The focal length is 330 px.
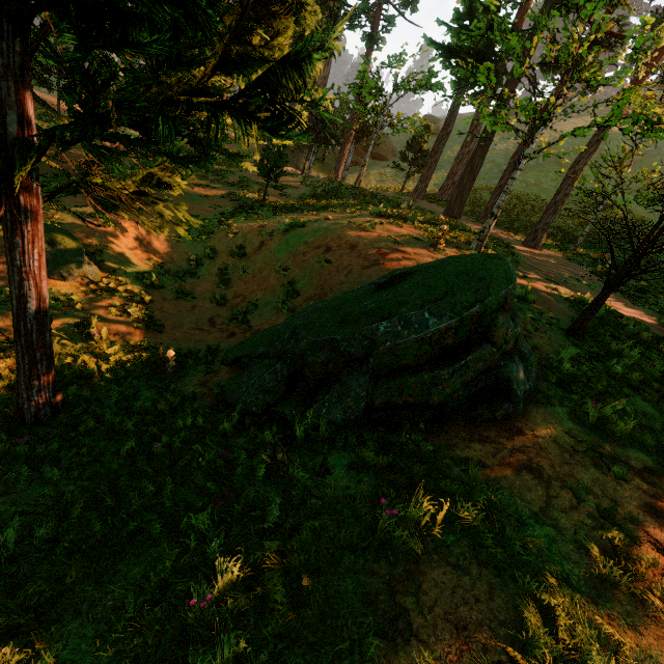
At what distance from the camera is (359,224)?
11875 mm

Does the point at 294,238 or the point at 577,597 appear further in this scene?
the point at 294,238

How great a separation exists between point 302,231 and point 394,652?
11444 mm

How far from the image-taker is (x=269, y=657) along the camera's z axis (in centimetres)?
267

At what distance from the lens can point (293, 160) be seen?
140 feet

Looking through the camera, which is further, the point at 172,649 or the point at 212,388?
the point at 212,388

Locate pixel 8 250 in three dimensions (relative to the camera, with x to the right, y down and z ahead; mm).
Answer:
(-4464, -1125, 4586)

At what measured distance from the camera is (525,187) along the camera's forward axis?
33.8 m

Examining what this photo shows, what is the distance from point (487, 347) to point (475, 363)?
29 cm

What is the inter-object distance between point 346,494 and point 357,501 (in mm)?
242

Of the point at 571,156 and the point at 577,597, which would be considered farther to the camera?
the point at 571,156

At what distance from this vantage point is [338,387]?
4812mm

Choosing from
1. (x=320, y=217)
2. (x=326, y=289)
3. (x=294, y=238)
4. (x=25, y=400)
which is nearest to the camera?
(x=25, y=400)

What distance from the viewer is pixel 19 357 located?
5.34 m

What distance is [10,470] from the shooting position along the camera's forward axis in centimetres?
495

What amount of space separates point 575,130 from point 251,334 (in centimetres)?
1076

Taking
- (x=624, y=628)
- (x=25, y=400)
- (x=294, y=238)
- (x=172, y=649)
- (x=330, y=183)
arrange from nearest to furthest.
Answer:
(x=172, y=649) < (x=624, y=628) < (x=25, y=400) < (x=294, y=238) < (x=330, y=183)

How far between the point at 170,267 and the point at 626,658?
1450 cm

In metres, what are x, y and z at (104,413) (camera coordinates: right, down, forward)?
(-4.39, 1.57, 6.40)

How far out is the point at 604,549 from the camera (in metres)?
3.48

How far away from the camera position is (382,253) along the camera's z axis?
992cm

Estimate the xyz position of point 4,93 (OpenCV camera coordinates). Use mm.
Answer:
(-3778, -2748, 3832)

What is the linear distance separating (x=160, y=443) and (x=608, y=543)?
606 cm
